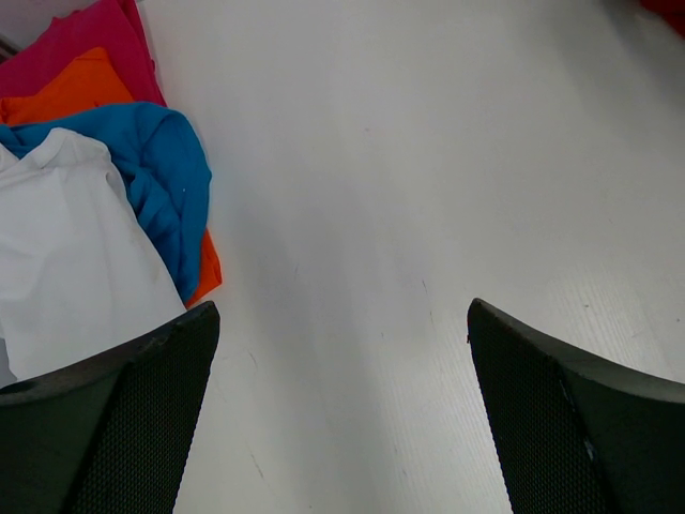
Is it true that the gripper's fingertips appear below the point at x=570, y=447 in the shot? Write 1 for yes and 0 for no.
0.
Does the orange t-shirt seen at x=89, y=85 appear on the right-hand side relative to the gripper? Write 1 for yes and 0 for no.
0
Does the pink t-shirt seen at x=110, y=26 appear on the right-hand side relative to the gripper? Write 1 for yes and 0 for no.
0
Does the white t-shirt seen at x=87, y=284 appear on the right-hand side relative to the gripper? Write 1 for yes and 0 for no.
0
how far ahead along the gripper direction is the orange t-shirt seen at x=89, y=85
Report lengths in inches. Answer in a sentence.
Only counting the approach direction, the orange t-shirt seen at x=89, y=85 is forward of the fingertip plane by 11.5 in.
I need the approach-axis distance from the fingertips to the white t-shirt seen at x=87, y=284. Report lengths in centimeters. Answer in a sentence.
The approach-axis offset between the TCP and the white t-shirt seen at x=87, y=284 is 11.7 cm.
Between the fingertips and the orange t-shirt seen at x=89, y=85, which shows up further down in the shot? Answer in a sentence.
In the shot, the fingertips appear further down.
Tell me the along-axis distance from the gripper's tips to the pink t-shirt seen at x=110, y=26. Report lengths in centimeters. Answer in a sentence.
Depth-wise, along the approach, the pink t-shirt seen at x=110, y=26 lies in front of the fingers by 34.1 cm.
